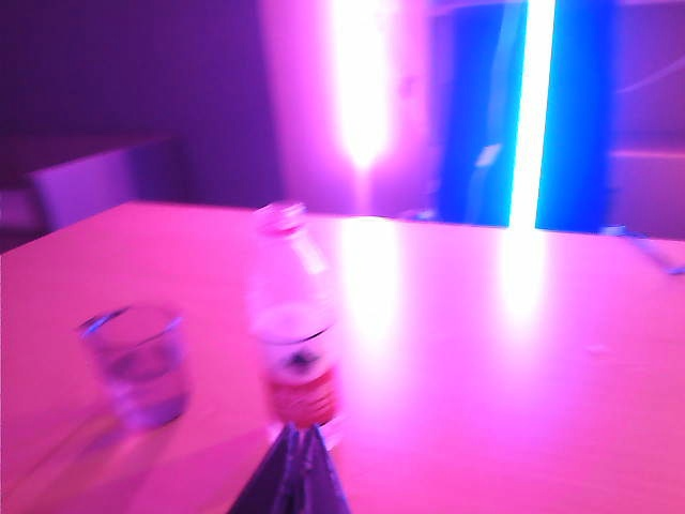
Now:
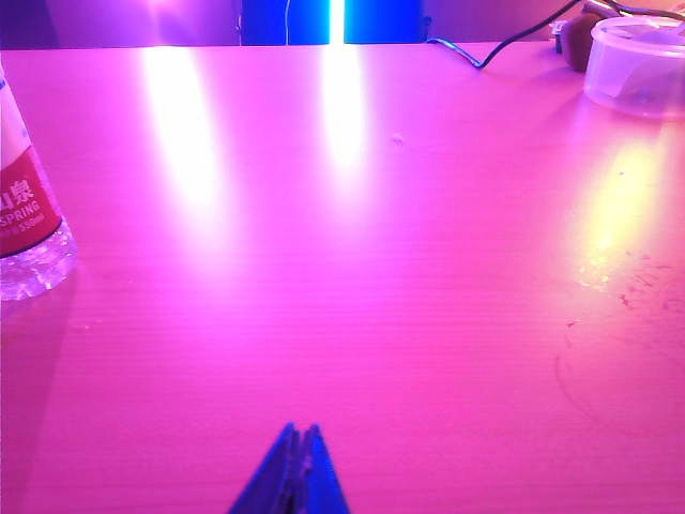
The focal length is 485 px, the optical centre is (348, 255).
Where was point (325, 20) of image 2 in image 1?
[510, 193]
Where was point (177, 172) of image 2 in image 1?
[399, 357]
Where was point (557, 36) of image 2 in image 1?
out of view
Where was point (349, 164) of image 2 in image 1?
[545, 373]
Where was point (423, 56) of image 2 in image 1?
[612, 252]
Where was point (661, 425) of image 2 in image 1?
out of view
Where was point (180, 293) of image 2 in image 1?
[412, 484]
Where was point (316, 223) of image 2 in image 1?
[519, 434]
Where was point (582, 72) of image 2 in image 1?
out of view
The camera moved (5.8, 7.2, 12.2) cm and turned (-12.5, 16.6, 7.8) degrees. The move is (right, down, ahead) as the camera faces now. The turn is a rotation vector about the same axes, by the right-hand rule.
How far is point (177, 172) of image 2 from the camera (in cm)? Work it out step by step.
Same point in image 1: (399, 357)
Lens distortion: small
Without the rotation = (399, 357) rotated by (12.5, -16.6, -7.8) degrees = (264, 252)
Disparity in x = 264 - 177 = 87 px
Pixels from centre = 264 - 348 = -84 px
Depth = (focal length * move right - pixels from centre * move ahead) / disparity = (485 * 5.8 - (-84) * 12.2) / 87 = (2813 - (-1024.8)) / 87 = 3837.8 / 87 = 44.1 cm
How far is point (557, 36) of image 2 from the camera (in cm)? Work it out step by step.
Same point in image 1: out of view, so can't triangulate
Depth ~ 71.8 cm
